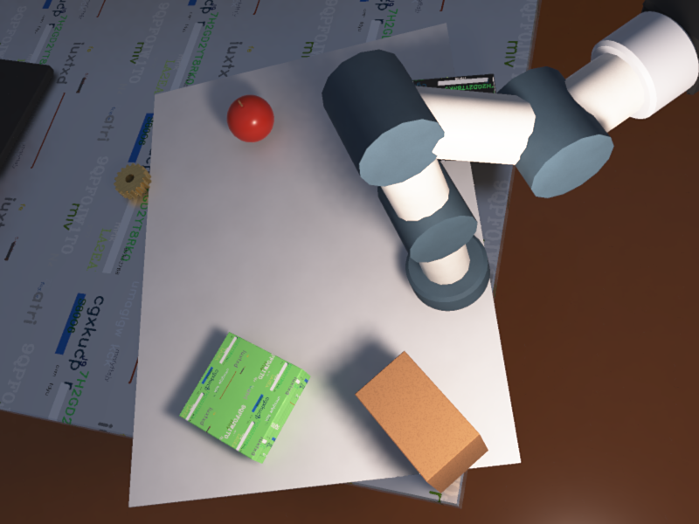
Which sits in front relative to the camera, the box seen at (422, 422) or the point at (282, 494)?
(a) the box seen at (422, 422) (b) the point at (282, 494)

a

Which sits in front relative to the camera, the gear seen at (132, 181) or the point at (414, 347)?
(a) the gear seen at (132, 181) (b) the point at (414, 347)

b

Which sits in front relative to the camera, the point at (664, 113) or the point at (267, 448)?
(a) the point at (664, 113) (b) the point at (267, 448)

b

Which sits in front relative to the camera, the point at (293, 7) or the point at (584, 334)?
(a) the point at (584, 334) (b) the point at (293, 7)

b

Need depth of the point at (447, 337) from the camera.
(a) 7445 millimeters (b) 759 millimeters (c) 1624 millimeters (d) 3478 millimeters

b

